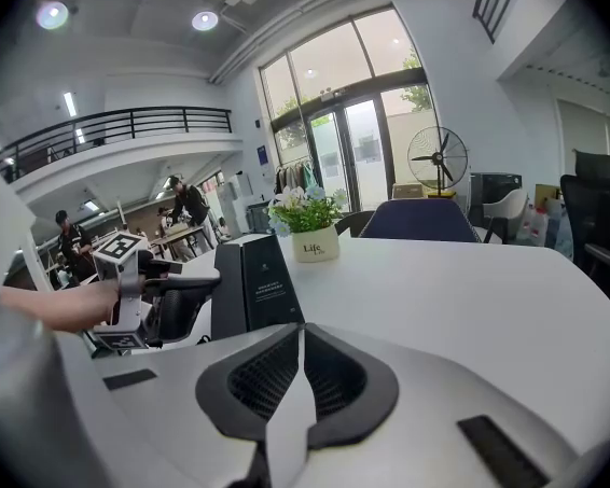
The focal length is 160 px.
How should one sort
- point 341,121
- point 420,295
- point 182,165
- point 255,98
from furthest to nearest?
point 182,165 > point 255,98 > point 341,121 > point 420,295

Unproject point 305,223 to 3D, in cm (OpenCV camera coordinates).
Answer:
(0.1, -4.6, 36.3)

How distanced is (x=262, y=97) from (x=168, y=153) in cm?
266.4

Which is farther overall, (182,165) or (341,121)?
(182,165)

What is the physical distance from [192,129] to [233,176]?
1818mm

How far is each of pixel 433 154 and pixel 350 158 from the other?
1.765 metres

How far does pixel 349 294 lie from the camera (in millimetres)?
257

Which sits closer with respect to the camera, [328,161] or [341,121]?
[341,121]

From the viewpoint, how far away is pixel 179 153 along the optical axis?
116.59 inches

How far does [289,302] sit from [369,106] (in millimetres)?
3683

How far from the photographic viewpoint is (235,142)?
398.0 centimetres

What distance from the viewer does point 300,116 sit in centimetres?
317.6

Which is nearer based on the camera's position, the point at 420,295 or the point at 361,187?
the point at 420,295

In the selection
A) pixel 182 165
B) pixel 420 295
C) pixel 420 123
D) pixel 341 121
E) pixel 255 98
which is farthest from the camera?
pixel 182 165

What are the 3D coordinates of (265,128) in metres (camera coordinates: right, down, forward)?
(-0.960, -2.850, 3.502)

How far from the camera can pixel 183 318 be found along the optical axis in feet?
0.629

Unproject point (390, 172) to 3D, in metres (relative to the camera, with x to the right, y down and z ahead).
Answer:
(1.587, -1.322, 2.707)

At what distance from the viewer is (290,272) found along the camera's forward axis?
36.6 cm

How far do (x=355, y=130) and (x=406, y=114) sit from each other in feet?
3.314

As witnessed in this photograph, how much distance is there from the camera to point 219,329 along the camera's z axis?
18.4cm

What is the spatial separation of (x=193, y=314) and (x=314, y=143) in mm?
3938

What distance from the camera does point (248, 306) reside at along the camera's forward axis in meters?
0.207

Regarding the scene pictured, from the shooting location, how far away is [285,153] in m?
3.822
